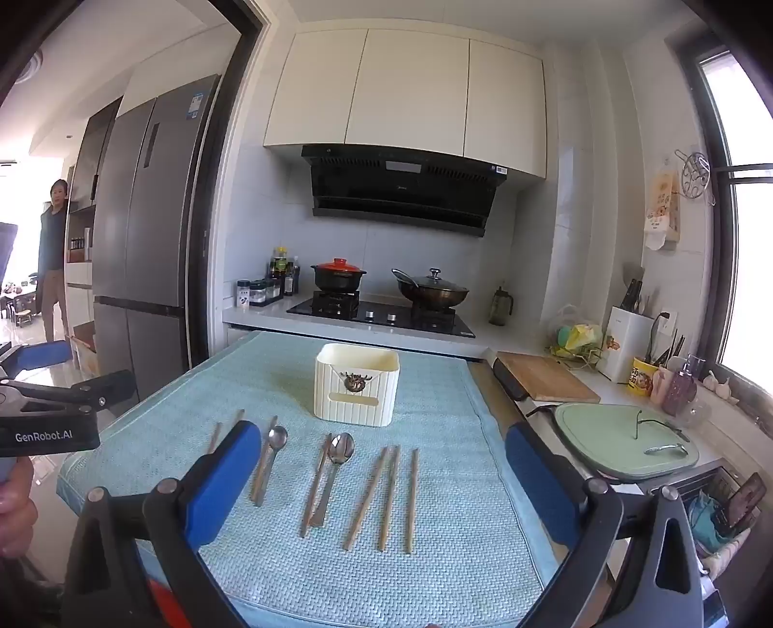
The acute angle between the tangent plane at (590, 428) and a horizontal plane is 1°.
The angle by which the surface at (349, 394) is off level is 88°.
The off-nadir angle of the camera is 78°.
